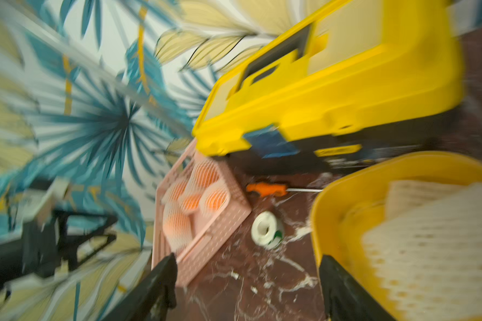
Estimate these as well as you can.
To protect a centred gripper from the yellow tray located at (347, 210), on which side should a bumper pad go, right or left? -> Right
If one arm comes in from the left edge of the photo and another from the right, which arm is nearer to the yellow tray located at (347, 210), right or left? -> Right
